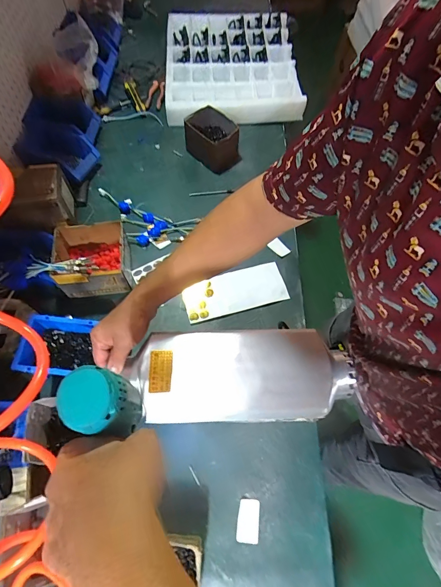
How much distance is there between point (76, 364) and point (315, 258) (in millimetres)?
1200

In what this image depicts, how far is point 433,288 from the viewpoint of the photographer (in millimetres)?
223

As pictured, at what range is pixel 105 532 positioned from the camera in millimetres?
174

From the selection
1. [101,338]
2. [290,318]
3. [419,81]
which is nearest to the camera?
[419,81]

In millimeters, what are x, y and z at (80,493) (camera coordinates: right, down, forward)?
(-87, 124, 201)

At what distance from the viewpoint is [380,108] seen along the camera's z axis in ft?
0.811

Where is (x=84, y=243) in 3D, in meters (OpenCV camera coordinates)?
(-0.331, -0.123, 0.790)

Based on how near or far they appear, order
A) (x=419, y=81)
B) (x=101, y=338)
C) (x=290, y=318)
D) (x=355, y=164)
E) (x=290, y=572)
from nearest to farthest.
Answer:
(x=419, y=81) → (x=355, y=164) → (x=101, y=338) → (x=290, y=572) → (x=290, y=318)

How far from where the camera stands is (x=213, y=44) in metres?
1.187

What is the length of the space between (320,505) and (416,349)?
46.4 cm

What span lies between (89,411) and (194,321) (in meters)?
0.499

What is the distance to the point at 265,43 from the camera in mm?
1191

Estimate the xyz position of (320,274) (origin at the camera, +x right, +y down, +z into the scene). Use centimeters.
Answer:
(48.9, -9.4, 157.9)

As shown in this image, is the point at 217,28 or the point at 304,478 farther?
the point at 217,28

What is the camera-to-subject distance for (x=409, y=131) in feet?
0.756

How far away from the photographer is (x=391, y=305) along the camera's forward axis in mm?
274

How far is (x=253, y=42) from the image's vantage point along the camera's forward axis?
120.6 cm

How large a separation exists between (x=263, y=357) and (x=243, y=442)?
23.9 centimetres

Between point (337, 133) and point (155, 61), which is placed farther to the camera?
point (155, 61)

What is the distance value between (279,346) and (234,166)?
666mm

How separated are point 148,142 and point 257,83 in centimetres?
42.4

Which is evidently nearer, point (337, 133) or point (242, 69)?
point (337, 133)

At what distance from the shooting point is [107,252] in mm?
786
